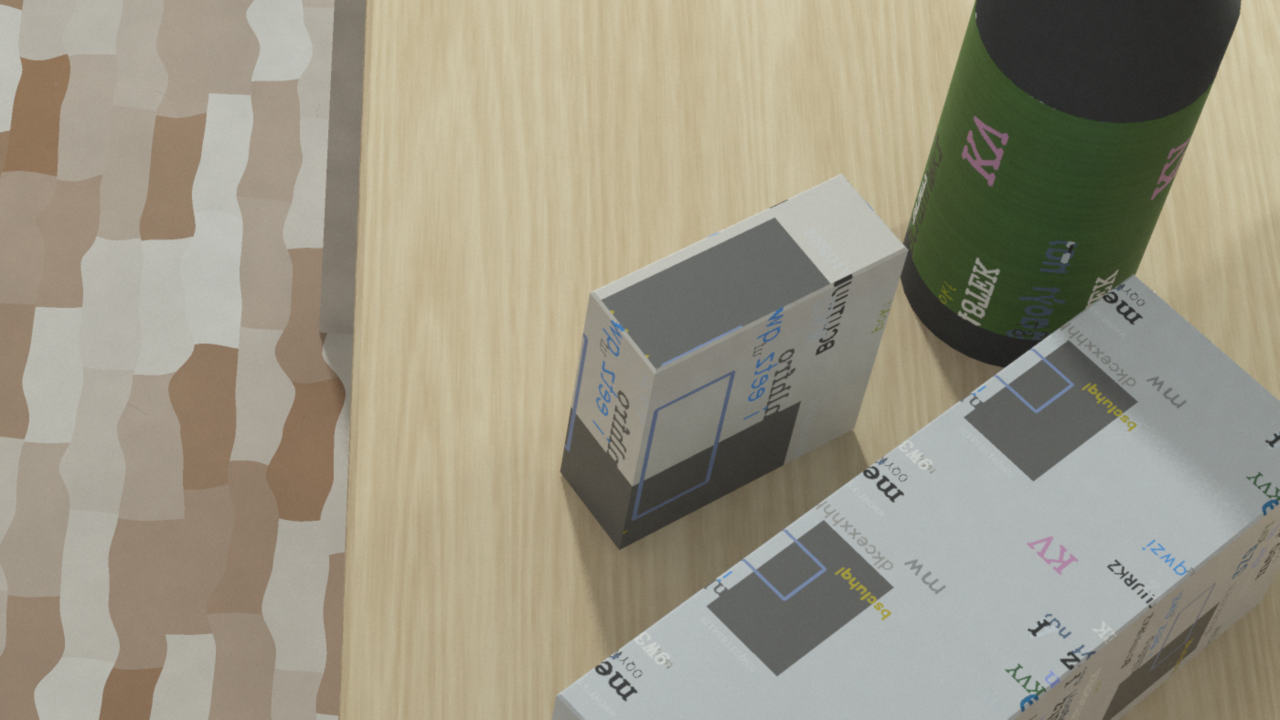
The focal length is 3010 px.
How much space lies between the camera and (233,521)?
1645 mm

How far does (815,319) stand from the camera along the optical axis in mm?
788

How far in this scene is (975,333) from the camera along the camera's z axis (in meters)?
0.87

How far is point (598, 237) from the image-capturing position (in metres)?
0.89

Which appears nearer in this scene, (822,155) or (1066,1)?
(1066,1)

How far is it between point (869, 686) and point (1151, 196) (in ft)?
0.60

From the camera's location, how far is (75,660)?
1584mm

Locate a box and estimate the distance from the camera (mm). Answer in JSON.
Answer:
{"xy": [728, 358], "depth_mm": 775}

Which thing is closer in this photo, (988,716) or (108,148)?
(988,716)

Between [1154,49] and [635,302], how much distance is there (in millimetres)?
148

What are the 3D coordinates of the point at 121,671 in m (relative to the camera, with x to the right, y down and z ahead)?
(-0.273, 0.164, 1.583)

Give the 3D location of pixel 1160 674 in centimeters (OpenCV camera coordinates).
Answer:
(14.0, 8.5, 80.9)

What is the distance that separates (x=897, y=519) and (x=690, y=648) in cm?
6.6

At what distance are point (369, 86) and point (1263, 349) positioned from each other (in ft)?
0.92

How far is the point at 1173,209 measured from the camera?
0.92 m

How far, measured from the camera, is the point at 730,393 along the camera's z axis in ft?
2.60

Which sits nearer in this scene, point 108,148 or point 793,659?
point 793,659

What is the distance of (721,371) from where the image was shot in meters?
0.78
